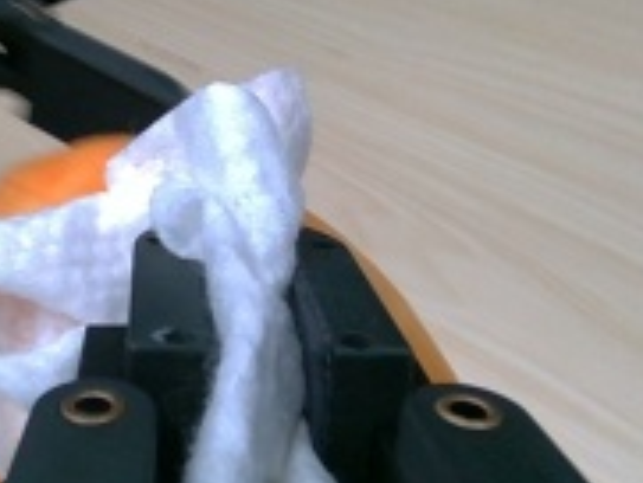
Question: So how far away from us is the bunched wipe located at (222, 243) in this picture in millimetres? Answer in JSON.
Answer: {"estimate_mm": 89}

Question: Give me the direct distance from the spot at pixel (584, 168) to the bunched wipe located at (222, 243). In millimetres, please. Answer in JSON.
Answer: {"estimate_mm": 270}

Question: What's the range from the camera to the spot at pixel (161, 97) in millimetres? Answer in JSON.
Answer: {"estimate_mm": 145}

Question: I'd like the distance from the camera to the spot at pixel (559, 392). In millimetres, please. Answer in JSON.
Answer: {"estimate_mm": 251}

Question: How far are the spot at pixel (559, 392) and the spot at pixel (229, 65) from each other in millimetres? Answer in JSON.
Answer: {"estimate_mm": 259}

Question: Is the spot at pixel (229, 65) nearer to the camera than the spot at pixel (584, 168), or the other way round? Answer in JSON.
Answer: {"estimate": "spot at pixel (584, 168)"}

